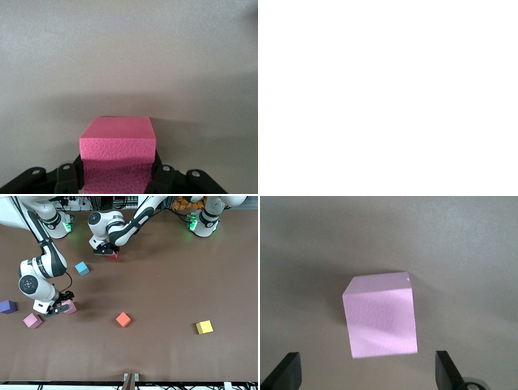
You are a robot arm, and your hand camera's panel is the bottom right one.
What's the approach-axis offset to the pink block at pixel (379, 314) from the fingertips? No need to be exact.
approx. 1 inch

